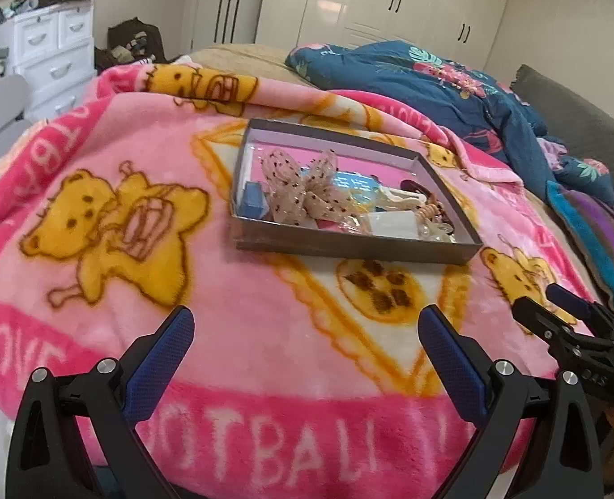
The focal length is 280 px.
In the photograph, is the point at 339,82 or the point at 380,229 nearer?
the point at 380,229

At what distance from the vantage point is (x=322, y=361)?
0.644ft

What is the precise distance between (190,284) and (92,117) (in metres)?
0.289

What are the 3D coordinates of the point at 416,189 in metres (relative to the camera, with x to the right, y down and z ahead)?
(0.160, -0.085, 0.374)

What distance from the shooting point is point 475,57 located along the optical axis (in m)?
1.964

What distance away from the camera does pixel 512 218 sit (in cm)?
44.0

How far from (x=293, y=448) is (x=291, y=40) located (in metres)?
2.810

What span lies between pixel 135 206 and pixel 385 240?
263 mm

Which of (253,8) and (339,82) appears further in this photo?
(253,8)

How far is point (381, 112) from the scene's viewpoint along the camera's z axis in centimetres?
52.7

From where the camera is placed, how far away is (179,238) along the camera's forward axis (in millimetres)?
240

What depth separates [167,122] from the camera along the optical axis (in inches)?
14.51

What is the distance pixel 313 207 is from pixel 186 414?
0.677 feet

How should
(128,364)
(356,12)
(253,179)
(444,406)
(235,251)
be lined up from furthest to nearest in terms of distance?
(356,12) → (253,179) → (235,251) → (444,406) → (128,364)

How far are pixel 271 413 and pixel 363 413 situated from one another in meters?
0.066

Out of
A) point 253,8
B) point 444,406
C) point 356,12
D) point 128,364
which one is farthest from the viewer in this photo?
point 253,8

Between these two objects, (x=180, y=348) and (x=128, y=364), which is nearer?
(x=128, y=364)

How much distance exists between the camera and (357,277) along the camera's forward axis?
267 mm

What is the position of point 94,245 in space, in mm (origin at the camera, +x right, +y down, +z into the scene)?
(-199, 0, 203)

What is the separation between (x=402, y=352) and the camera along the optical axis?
0.216 metres

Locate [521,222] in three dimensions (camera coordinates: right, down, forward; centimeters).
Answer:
(43.9, -4.8, 43.7)

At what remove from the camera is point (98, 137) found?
0.278 metres

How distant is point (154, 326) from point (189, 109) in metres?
0.383
